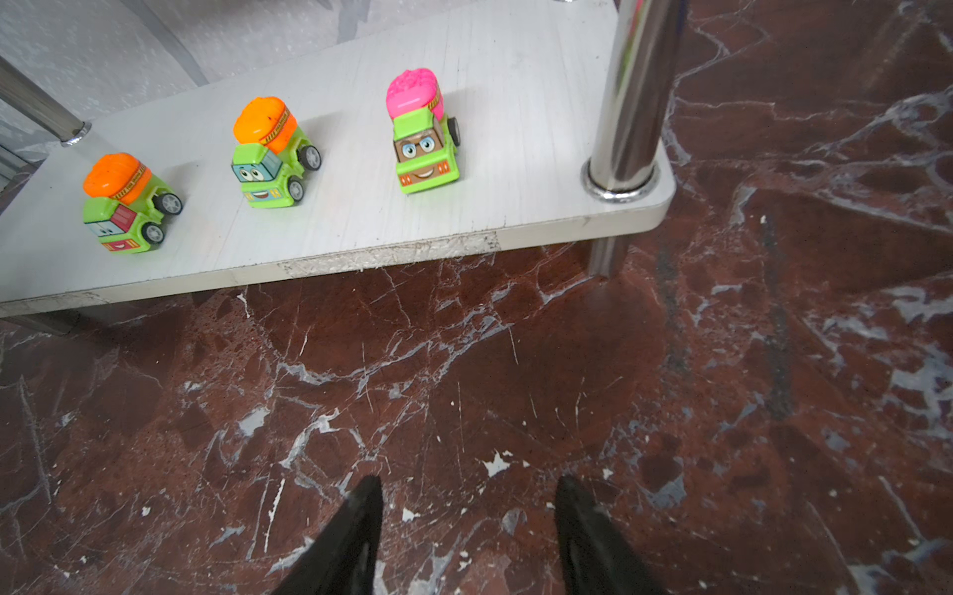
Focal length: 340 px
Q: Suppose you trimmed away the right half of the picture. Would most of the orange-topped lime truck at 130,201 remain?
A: yes
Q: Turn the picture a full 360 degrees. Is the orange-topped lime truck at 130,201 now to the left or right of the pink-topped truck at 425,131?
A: left
